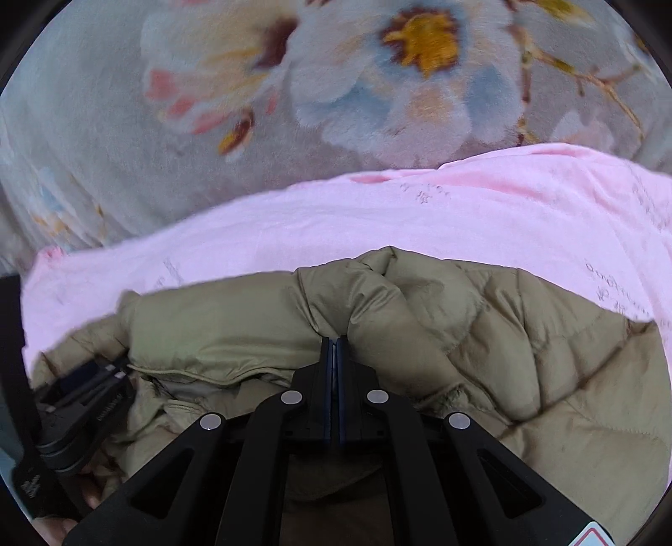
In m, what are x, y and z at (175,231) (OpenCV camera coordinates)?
(-0.184, -0.058, 0.249)

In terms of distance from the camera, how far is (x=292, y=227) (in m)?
0.20

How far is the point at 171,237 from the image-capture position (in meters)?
0.24

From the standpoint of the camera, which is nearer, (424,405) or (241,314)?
(424,405)

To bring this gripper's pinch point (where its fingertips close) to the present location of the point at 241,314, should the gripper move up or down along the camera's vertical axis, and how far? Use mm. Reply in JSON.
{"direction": "up", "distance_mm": 21}

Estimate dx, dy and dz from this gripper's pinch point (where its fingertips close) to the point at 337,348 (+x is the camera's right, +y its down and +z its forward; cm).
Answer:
(-0.1, -0.9, -2.3)

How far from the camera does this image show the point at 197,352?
0.384ft

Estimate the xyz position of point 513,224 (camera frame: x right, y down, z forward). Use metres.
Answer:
(0.135, -0.045, 0.164)

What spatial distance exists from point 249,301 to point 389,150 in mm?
198

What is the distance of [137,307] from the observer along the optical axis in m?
0.14

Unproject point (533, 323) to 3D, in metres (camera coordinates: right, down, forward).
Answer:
(0.089, 0.019, 0.093)

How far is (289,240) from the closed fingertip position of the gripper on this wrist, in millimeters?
100

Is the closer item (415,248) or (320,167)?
(415,248)

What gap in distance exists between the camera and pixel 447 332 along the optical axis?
10.3 centimetres

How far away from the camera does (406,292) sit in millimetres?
116

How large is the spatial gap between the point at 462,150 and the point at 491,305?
0.19 m

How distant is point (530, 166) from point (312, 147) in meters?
0.22

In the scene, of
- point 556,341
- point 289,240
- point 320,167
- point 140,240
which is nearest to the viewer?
point 556,341

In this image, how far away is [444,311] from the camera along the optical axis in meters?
0.10

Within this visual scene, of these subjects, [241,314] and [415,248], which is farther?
[415,248]

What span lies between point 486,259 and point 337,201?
5.12 inches

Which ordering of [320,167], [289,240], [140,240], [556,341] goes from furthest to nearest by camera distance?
[140,240]
[320,167]
[289,240]
[556,341]

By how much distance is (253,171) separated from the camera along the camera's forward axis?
9.76 inches

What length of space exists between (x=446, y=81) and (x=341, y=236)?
0.17 meters

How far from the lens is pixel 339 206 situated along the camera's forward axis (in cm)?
20.9

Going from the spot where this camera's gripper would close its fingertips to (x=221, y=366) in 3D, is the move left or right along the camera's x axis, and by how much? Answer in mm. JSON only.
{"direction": "left", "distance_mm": 59}

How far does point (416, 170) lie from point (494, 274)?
16.1 centimetres
